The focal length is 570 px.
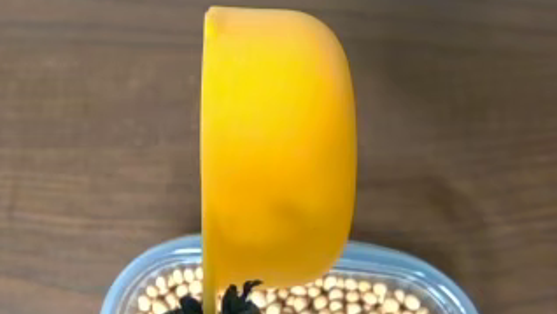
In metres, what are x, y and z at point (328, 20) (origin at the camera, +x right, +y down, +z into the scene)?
(0.028, -0.082, 0.345)

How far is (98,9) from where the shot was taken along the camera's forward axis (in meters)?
0.348

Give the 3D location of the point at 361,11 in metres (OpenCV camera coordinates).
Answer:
(0.048, -0.086, 0.346)

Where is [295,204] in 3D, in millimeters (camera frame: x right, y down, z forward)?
(2, 8, 96)

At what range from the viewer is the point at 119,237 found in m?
0.315

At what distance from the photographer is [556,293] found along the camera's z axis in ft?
1.013

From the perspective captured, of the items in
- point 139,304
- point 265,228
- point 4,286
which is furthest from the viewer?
point 4,286

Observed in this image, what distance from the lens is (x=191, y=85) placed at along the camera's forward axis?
336 mm

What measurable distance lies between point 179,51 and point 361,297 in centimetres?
17.8

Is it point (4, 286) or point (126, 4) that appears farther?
point (126, 4)

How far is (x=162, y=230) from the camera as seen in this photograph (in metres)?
0.316

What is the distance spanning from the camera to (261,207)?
0.309ft

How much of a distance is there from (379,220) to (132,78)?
165 mm

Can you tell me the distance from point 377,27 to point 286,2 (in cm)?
5.6

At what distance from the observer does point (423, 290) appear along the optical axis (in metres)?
0.248

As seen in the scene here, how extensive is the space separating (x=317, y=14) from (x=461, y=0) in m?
0.083

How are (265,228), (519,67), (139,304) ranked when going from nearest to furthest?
(265,228) < (139,304) < (519,67)

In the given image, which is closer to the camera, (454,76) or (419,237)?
(419,237)

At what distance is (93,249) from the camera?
1.030 ft

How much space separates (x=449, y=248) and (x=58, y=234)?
0.706 ft

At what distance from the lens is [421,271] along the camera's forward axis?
9.63 inches

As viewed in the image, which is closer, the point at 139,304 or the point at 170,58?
the point at 139,304

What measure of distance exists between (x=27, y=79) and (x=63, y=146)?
2.04 inches
